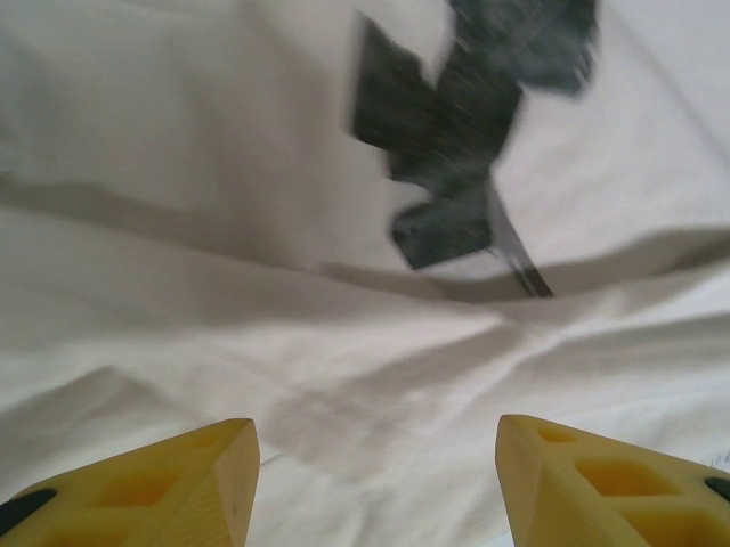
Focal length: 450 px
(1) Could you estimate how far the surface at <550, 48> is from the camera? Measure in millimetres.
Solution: 171 mm.
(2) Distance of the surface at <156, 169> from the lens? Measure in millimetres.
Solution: 153 mm.
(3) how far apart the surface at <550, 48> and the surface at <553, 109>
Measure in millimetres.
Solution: 23 mm.
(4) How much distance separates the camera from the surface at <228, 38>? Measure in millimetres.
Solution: 153 mm.
